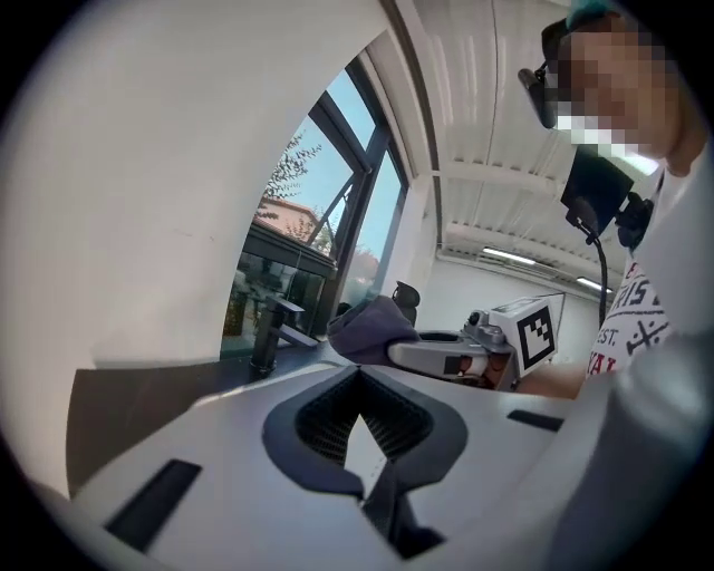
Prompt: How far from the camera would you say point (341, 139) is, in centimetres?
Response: 91.5 centimetres

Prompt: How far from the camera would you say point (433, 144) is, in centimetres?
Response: 152.7 centimetres

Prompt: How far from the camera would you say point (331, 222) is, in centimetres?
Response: 116.8 centimetres

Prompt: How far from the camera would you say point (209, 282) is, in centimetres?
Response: 32.7 centimetres

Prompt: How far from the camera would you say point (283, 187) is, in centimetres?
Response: 78.6 centimetres

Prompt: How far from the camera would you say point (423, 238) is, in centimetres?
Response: 283.4 centimetres

